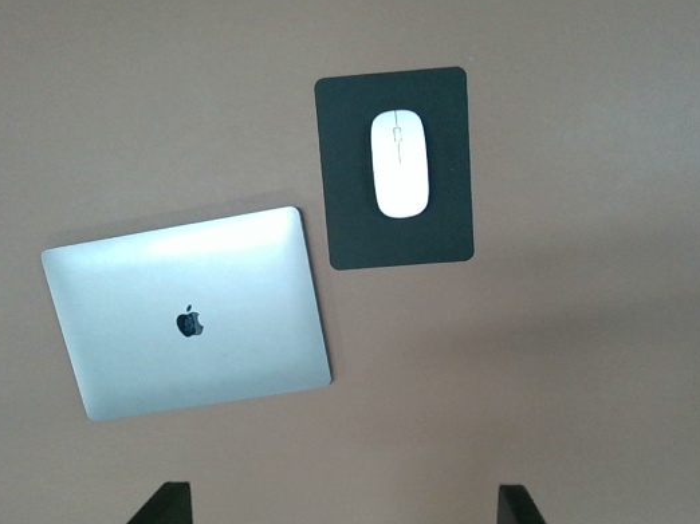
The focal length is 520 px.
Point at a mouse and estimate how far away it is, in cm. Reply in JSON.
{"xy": [397, 141], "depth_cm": 55.0}
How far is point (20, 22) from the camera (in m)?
0.553
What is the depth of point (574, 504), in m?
0.652
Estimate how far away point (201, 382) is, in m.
0.621
